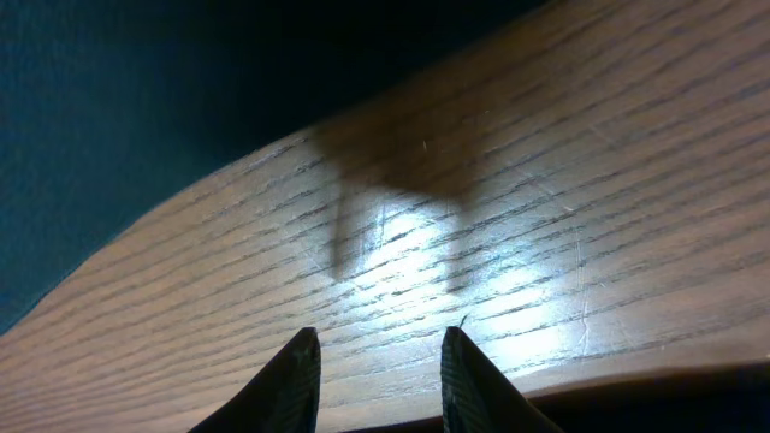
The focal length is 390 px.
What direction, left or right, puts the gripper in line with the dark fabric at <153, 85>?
Relative to my fingers, the dark fabric at <153, 85> is on my left.

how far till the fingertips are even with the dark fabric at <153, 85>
The forward distance from the fingertips along the gripper's pointing direction to the dark fabric at <153, 85> is 22 mm.

